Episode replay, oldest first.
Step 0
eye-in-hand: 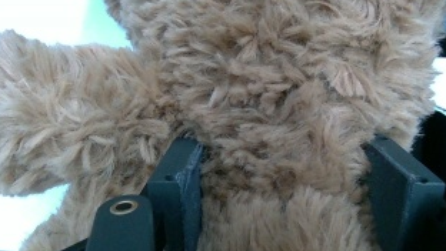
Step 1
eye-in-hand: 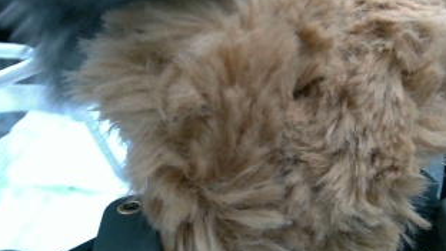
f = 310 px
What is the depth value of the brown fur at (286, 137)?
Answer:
0.063 metres
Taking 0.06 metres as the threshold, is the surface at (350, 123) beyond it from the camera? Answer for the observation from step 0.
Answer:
yes
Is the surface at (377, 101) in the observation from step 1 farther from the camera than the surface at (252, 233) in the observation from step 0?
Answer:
no
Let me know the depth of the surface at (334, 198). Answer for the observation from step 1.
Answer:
0.063 metres
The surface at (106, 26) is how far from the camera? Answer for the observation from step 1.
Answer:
0.073 metres
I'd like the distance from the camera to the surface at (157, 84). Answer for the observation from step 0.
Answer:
0.099 metres
